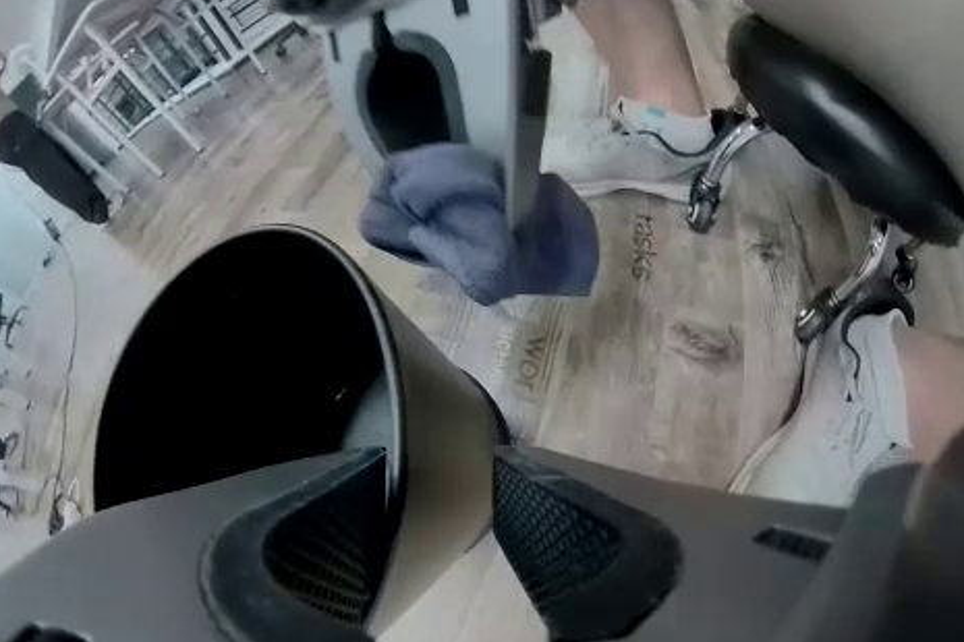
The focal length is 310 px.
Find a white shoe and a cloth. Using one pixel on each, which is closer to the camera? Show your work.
White shoe: pixel (637, 150), depth ≈ 32.4 cm
Cloth: pixel (434, 208), depth ≈ 9.7 cm
Comparison: 9.7 < 32.4
Closer to the camera: cloth
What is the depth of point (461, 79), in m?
0.091
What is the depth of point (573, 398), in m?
0.297
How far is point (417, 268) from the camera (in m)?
0.431
